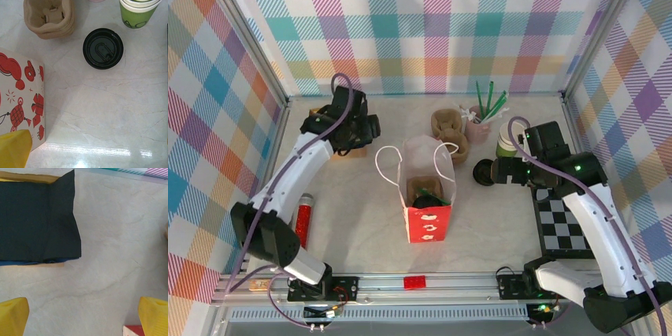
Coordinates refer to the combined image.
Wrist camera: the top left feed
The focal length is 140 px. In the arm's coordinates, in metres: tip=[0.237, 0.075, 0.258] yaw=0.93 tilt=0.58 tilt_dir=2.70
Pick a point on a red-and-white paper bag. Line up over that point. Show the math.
Red-and-white paper bag: pixel (18, 87)
Where the gripper would land: (111, 110)
Offset right in the picture ~ -0.165 m
Offset up in the picture ~ 0.049 m
Picture right, in the arm's axes = (cos(yaw), sin(yaw)) = (cos(0.93), sin(0.93)) = (0.598, 0.802)
Picture up, in the arm's axes = (-sin(yaw), cos(yaw)) = (-0.802, 0.598)
Move = offset right * picture right + offset up * picture up = -0.165 * (0.598, 0.802) + 0.049 * (-0.802, 0.598) = (-0.138, -0.103) m
New position = tip + move = (0.237, 0.075) + (-0.138, -0.103) = (0.099, -0.028) m
Distance to move = sqrt((-0.138)**2 + (-0.103)**2) = 0.172 m
Already lined up (within 0.02 m)? 0.172 >= 0.02, so no
